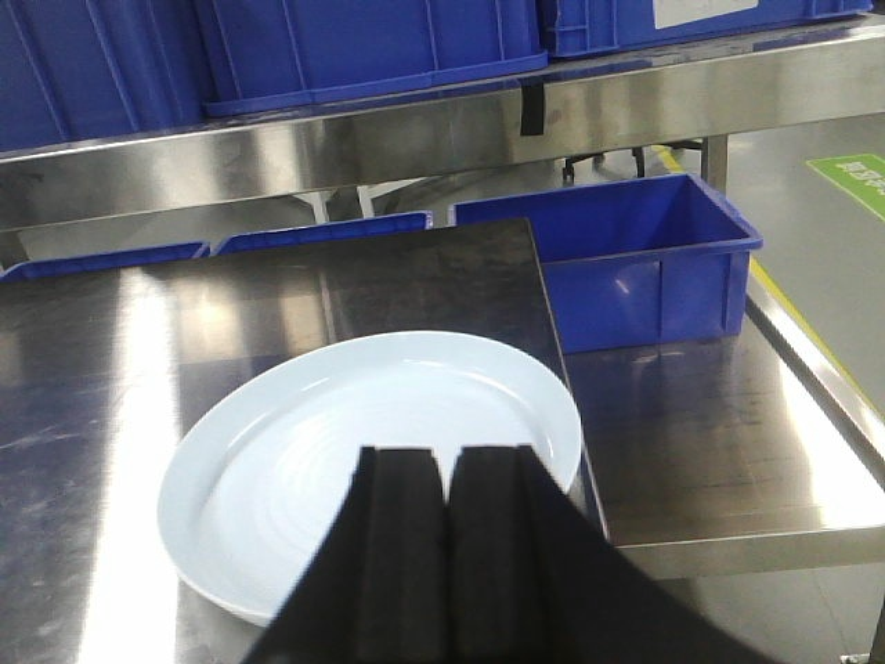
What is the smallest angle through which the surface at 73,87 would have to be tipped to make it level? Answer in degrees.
approx. 88°
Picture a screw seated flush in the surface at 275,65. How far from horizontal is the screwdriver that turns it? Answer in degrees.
approx. 2°
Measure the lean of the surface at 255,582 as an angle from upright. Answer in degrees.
approx. 81°
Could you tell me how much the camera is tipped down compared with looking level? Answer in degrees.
approx. 26°
